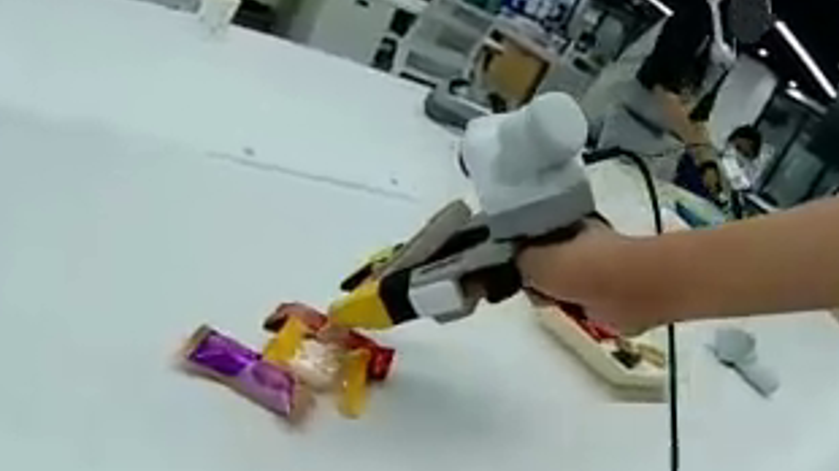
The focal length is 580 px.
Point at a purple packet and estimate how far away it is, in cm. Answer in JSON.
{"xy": [215, 353], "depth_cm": 33.7}
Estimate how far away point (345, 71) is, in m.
1.11
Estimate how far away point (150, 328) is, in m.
0.35
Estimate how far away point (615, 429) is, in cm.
49.3
